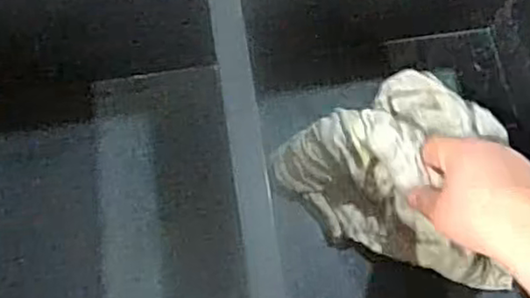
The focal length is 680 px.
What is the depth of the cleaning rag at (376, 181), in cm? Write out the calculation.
Edges: (281, 144), (508, 144)
Physical size: about 18.1 cm
Apparent size = 508 - 281 = 227 px
Depth = focal length * physical size / apparent size = 680 * 18.1 / 227 = 54.2 cm
